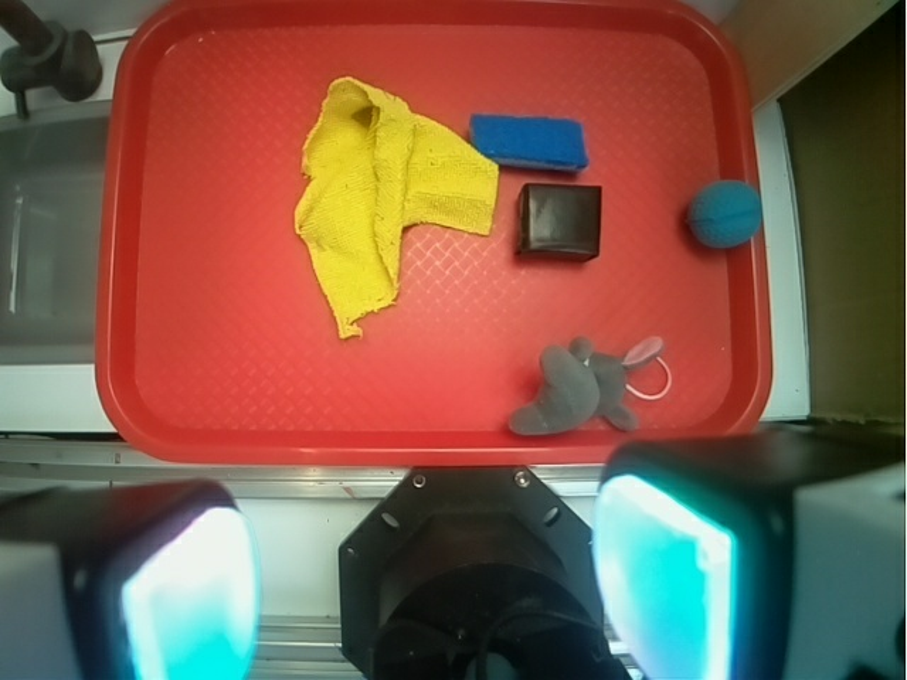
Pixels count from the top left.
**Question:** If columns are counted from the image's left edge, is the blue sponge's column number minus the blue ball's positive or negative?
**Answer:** negative

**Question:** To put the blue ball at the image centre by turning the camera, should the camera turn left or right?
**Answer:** right

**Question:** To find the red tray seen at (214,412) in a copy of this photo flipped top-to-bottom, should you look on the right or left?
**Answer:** left

